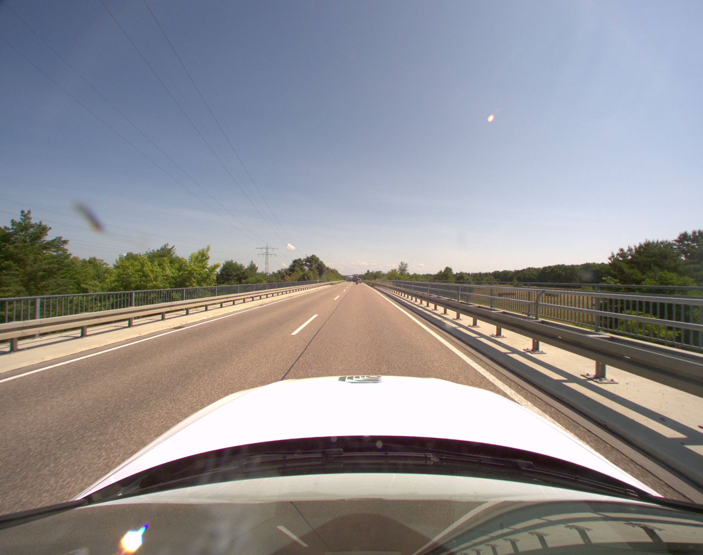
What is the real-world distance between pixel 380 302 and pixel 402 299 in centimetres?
173

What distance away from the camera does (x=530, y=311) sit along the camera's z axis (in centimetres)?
926

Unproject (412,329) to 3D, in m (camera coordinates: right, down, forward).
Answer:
(1.62, 1.53, 7.53)

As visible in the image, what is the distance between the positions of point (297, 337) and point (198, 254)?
15.5 metres

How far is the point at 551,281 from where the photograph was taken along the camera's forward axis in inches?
321

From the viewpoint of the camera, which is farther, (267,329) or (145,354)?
(267,329)

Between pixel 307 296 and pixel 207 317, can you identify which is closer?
pixel 207 317

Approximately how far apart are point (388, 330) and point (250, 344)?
3.64 metres

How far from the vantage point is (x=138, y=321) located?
8983 mm

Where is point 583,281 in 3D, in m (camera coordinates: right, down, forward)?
(6.04, 0.16, 7.01)

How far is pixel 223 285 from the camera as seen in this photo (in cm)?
1504

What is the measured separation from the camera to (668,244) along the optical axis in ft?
115

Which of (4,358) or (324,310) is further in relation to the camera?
(324,310)

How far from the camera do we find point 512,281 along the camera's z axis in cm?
1022

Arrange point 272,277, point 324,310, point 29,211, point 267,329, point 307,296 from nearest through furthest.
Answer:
point 267,329, point 324,310, point 307,296, point 29,211, point 272,277

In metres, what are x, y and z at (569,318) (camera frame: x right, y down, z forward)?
(6.16, 1.21, 7.62)

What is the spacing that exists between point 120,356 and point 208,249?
16222 millimetres

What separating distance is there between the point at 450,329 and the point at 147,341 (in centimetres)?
784

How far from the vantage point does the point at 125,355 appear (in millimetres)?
5389

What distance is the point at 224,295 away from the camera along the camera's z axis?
511 inches

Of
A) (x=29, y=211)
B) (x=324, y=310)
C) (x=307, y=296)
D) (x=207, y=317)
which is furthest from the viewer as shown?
(x=29, y=211)

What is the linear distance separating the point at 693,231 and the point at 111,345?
71.1m

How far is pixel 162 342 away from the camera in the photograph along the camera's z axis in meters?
6.43
